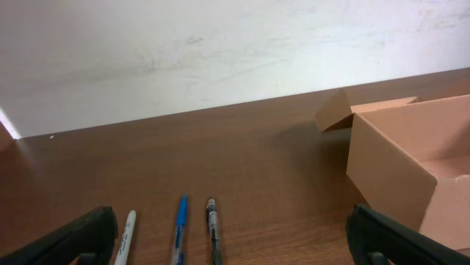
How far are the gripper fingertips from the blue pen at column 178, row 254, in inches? 8.3 inches
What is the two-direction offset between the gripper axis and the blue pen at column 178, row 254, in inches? left 2.5 inches; down 6.7 inches
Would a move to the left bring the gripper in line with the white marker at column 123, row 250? yes
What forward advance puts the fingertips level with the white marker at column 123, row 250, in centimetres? 11.7 centimetres
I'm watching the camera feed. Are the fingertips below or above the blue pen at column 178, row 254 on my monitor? above
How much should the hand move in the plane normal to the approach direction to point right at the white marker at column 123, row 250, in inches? left 5.2 inches; down 6.8 inches
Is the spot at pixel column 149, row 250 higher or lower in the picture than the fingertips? lower
